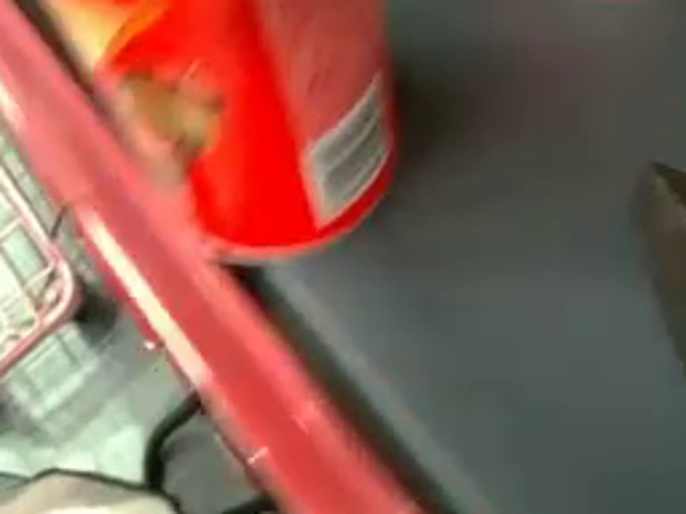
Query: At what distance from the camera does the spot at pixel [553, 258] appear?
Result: around 21.7 centimetres
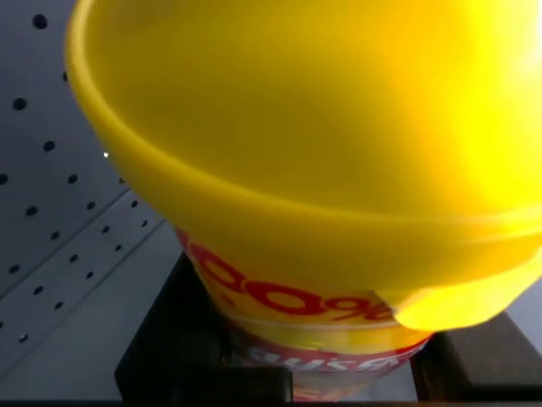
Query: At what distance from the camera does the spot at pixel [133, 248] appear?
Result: around 27.7 centimetres
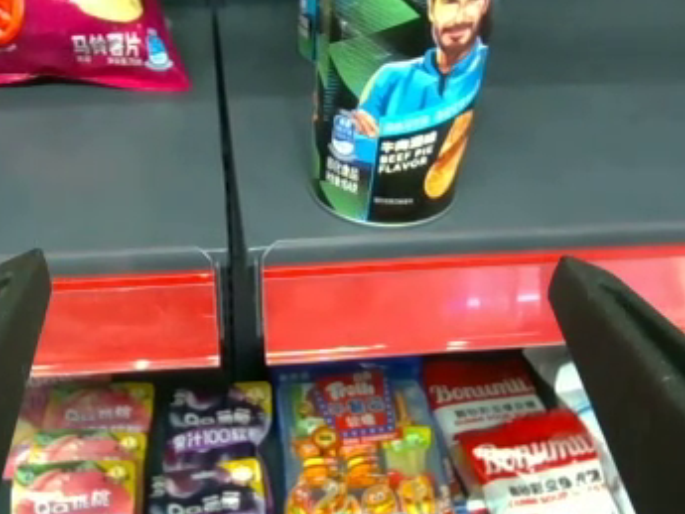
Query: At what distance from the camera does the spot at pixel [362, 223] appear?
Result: around 27.8 centimetres
